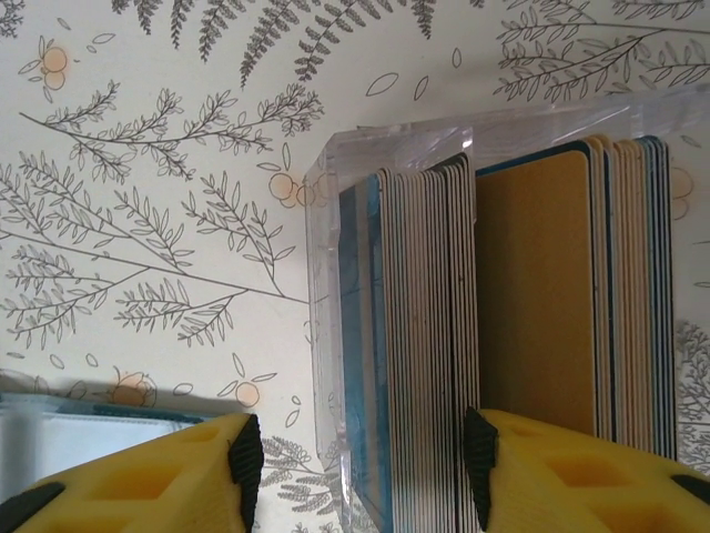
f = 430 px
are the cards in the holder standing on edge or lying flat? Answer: standing on edge
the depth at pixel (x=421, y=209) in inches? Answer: Maybe 3.5 inches.
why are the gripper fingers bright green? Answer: they're not green, they're yellow and black
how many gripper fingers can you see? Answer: there are two gripper fingers in view.
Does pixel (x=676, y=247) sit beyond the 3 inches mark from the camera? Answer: Yes.
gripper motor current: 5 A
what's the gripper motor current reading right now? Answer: 5 A
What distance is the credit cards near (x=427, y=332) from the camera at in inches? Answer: 3.6 inches, roughly.
